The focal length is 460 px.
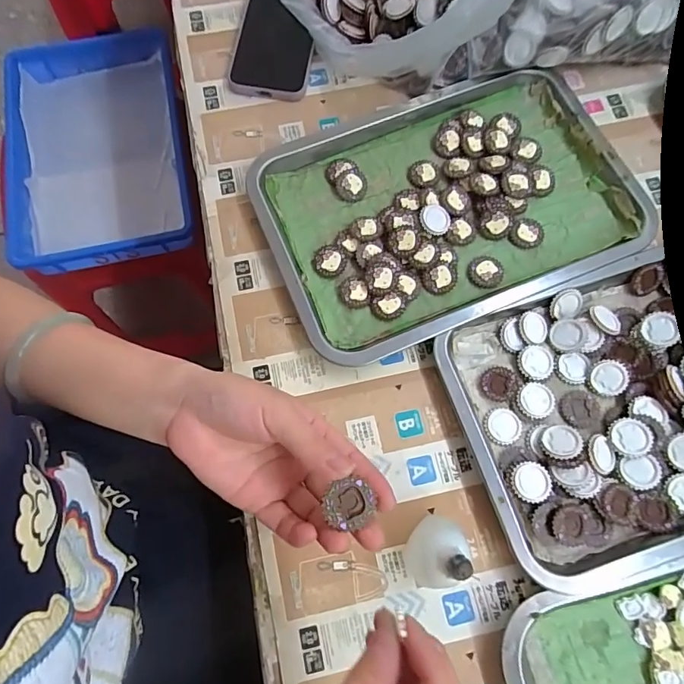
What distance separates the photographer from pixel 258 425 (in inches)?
9.67

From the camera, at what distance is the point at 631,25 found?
40.8cm

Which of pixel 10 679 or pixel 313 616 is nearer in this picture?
pixel 10 679

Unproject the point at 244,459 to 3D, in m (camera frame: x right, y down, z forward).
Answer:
(-0.056, 0.068, 0.261)

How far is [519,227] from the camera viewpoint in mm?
399

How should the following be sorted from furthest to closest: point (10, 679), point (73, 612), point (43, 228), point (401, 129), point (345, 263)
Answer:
point (43, 228) → point (401, 129) → point (345, 263) → point (73, 612) → point (10, 679)

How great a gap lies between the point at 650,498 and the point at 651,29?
0.41m

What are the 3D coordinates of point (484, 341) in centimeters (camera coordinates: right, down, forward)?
(11.6, 0.0, 37.7)

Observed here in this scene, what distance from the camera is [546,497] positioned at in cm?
32.9

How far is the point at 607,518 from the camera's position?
1.069 feet

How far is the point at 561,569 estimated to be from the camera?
0.32 metres

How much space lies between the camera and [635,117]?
44.5cm

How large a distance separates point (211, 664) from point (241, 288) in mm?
320

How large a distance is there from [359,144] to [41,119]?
618 millimetres

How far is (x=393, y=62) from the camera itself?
39.3cm

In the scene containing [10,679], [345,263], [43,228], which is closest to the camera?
[10,679]

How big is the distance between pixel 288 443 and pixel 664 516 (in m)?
0.28

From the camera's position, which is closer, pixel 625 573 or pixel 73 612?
pixel 73 612

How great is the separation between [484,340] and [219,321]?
0.719 ft

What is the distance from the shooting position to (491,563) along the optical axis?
33.4cm

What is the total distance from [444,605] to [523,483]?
103 mm

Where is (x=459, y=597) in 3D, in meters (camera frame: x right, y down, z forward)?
(0.084, 0.182, 0.327)
